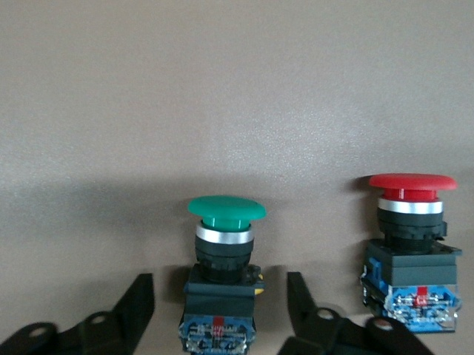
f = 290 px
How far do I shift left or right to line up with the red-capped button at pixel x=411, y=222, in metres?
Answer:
The side-to-side move that centers the gripper on the red-capped button at pixel x=411, y=222 is 0.094 metres right.
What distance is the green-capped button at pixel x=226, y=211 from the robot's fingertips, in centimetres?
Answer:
The gap from the gripper tips to the green-capped button at pixel x=226, y=211 is around 5.5 centimetres.
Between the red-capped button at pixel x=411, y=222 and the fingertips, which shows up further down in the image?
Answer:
In the image, the fingertips appear further down.
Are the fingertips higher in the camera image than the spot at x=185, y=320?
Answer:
Yes.
